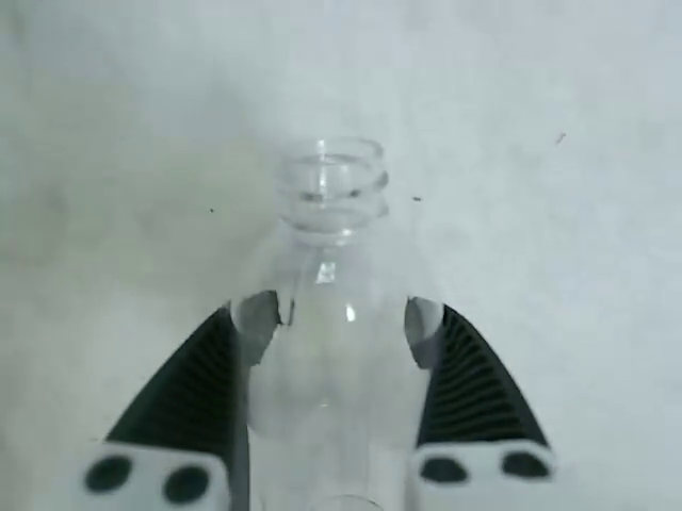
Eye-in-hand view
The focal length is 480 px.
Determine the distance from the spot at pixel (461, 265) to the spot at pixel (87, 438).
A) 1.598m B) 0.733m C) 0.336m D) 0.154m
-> D) 0.154m
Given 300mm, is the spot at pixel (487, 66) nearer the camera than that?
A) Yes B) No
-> A) Yes
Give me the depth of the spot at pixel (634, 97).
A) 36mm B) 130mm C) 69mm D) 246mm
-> B) 130mm
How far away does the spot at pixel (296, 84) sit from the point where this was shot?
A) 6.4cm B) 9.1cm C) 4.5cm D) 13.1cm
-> D) 13.1cm
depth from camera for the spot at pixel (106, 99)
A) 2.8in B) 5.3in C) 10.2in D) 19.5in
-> B) 5.3in
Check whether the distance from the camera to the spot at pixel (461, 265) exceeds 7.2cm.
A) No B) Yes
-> B) Yes
